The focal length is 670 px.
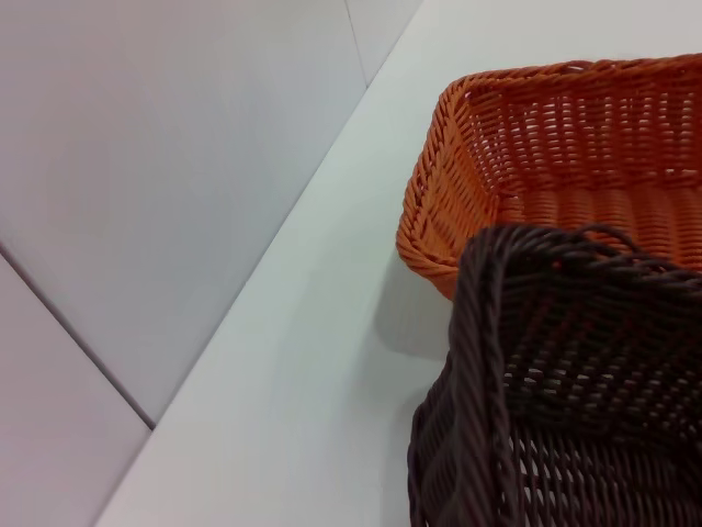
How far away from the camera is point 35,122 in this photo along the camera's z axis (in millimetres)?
346

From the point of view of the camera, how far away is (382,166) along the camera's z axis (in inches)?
24.77

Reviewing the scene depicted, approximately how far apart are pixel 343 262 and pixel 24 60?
287 millimetres

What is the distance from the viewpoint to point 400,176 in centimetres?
61.2

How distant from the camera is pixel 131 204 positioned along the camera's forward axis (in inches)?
16.54

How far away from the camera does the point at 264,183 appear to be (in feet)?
1.849

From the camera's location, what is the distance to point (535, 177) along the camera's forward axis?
55.8 centimetres

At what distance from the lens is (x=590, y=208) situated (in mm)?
538

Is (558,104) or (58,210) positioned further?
(558,104)

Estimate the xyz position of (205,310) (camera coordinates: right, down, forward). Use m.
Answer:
(-0.106, 0.034, 0.513)

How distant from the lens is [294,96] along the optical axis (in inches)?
23.13

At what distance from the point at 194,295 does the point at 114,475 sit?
5.27 inches

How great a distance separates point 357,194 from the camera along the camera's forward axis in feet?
1.997

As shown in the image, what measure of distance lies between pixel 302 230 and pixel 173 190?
159 millimetres

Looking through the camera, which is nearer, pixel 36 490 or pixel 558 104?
pixel 36 490

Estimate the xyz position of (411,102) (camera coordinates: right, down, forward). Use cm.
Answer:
(7.0, -16.9, 69.0)

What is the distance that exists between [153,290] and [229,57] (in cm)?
17.9

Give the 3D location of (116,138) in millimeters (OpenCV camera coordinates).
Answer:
(-135, -76, 399)

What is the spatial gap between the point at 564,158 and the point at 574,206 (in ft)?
0.133

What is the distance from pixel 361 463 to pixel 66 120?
0.265 m
